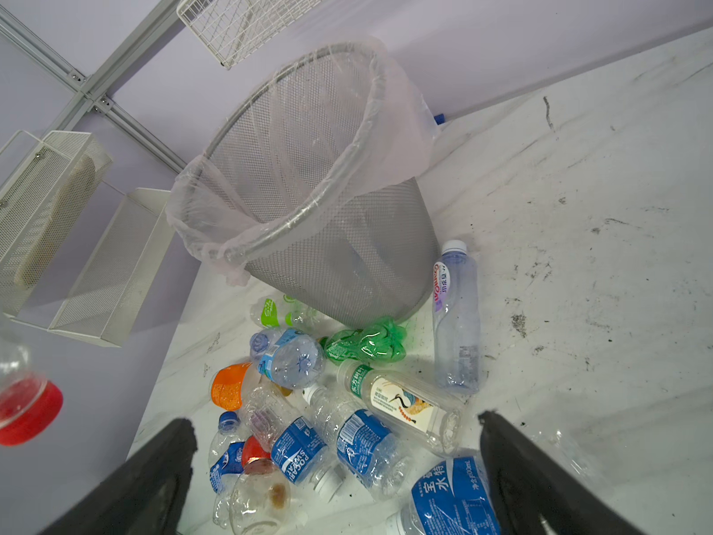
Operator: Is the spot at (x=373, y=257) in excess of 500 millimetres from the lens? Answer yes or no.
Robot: No
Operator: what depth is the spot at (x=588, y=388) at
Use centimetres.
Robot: ~33.2 centimetres
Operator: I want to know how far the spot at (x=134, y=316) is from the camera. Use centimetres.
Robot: ~58.6 centimetres
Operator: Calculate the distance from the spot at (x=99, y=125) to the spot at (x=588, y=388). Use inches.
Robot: ~40.0 inches
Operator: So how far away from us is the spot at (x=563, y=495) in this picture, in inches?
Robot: ~2.6 inches
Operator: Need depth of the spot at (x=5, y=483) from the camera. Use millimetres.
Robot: ~497 millimetres
